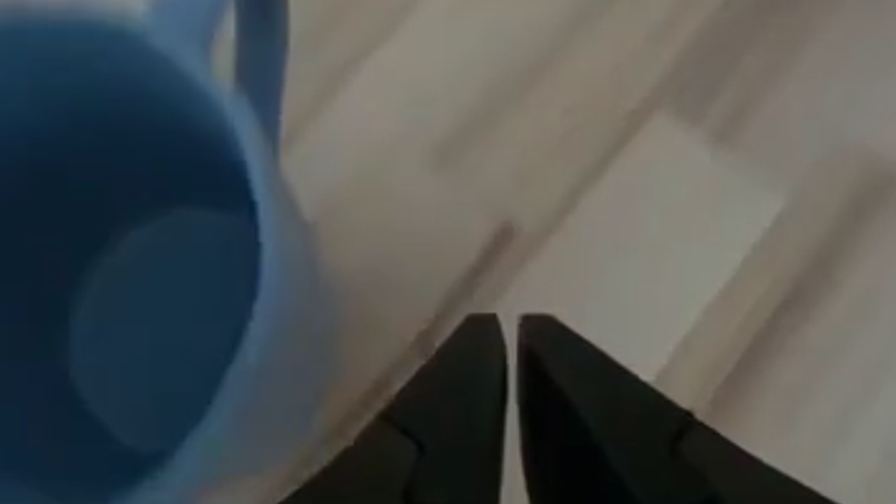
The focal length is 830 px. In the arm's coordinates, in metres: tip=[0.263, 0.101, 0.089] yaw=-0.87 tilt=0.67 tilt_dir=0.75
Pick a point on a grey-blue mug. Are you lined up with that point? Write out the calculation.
Grey-blue mug: at (3, 250)
Going straight down, the gripper lands at: (502, 421)
Gap right in the image ≈ -0.107 m
Gap up in the image ≈ 0.034 m
Image right, in the arm's axes = (cos(yaw), sin(yaw)) = (cos(-0.87), sin(-0.87)) = (0.645, -0.764)
Image up, in the arm's axes = (-sin(yaw), cos(yaw)) = (0.764, 0.645)
Move = gap right × image right + gap up × image up = -0.107 × (0.645, -0.764) + 0.034 × (0.764, 0.645) = (-0.043, 0.104) m
Target = tip + move = (0.263, 0.101) + (-0.043, 0.104) = (0.220, 0.205) m
Length of the move = √((-0.043)² + 0.104²) = 0.113 m
Lined up (within 0.02 m)? 0.113 ≥ 0.02, so no
